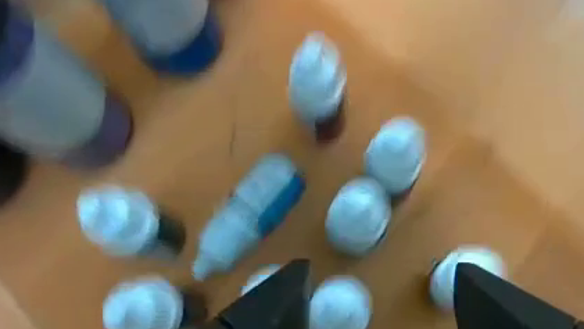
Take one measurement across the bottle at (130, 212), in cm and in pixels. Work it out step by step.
Actual size ~ 1.9 cm
Edge pixels: (129, 254), (132, 190)
Size in pixels = sqrt((132 - 129)**2 + (254 - 190)**2) = 64 px
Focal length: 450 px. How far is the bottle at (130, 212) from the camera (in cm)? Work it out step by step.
Distance from the camera = focal length * actual size / size in pixels = 450 * 1.9 / 64 = 13.4 cm
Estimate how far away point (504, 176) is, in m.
0.170
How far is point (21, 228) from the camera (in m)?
0.164
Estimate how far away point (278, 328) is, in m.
0.072
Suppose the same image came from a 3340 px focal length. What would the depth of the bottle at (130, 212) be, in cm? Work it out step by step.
Distance from the camera = focal length * actual size / size in pixels = 3340 * 1.9 / 64 = 99.2 cm
